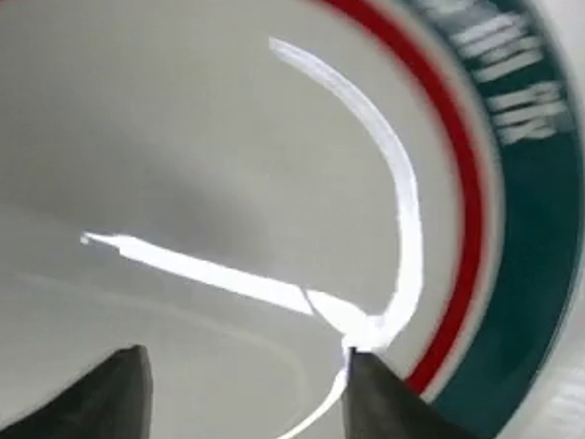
**From this vantage point, how far off is the point at (570, 273)? Report lengths in inches. Tell me briefly.**
About 8.2 inches from the camera.

**Determine the distance from the point at (271, 226) to the point at (106, 136). Report lengths in inches. Tell me briefly.**
Approximately 1.7 inches.

**Find the depth of the point at (106, 136). Report lengths in inches. Tell me briefly.**
Estimated at 6.2 inches.

**How far away from the viewer does the point at (175, 48) sit? Report lengths in inches. Answer in a sentence.**
It's 6.0 inches away.

**Can you tell how far the point at (154, 426) is from the camera? Report lengths in inches. Tell me briefly.**
Roughly 7.8 inches from the viewpoint.

**I want to know how far the point at (152, 193) is from the camera. Report lengths in inches. Tell me briefly.**
Close to 6.6 inches.

**How far is the point at (395, 28) from me, looking through this camera? Report lengths in inches. Answer in a sentence.**
It's about 6.4 inches away.

